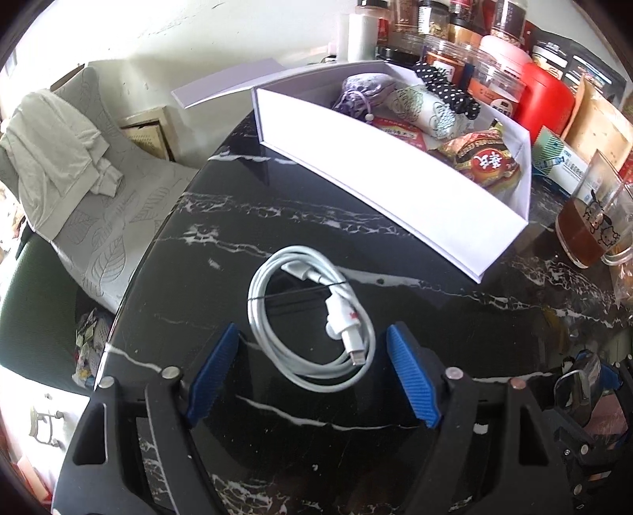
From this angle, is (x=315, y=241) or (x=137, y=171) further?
(x=137, y=171)

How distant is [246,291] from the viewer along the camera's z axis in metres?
0.136

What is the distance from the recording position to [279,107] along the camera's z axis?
0.171 metres

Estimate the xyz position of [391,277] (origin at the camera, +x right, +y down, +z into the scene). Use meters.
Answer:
(0.047, 0.013, 0.142)

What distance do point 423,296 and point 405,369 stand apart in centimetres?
5.8

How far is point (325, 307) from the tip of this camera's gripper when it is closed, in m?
0.009

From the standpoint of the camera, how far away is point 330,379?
110 mm

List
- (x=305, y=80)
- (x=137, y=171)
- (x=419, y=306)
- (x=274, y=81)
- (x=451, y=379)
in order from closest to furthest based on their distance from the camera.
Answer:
(x=451, y=379) < (x=419, y=306) < (x=274, y=81) < (x=305, y=80) < (x=137, y=171)

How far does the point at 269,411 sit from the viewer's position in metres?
0.101

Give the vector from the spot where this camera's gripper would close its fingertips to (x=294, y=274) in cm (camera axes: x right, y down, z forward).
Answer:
(-1.0, -2.4, 0.5)

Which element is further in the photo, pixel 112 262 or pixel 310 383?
pixel 112 262

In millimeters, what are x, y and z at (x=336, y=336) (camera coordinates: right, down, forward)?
(11, 40, 114)

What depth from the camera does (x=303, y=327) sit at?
125 millimetres

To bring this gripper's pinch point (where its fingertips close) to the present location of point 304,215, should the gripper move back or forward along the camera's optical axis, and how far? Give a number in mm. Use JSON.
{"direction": "forward", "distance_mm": 37}

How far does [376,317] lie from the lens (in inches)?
5.04

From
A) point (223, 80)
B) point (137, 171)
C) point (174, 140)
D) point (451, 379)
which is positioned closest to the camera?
point (451, 379)

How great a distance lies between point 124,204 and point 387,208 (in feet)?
2.302

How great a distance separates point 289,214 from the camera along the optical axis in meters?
0.168

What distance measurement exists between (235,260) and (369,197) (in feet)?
0.337

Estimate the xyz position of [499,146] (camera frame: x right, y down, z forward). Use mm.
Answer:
(141, -82, 130)

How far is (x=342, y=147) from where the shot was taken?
156 mm

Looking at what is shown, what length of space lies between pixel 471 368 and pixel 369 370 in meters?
0.064

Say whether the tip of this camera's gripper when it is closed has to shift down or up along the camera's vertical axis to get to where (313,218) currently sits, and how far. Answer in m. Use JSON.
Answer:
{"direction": "up", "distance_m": 0.060}

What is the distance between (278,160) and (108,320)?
0.769 m

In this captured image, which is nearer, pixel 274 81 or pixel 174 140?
pixel 274 81

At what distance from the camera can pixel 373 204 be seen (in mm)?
170

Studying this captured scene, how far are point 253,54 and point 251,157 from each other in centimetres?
44.7
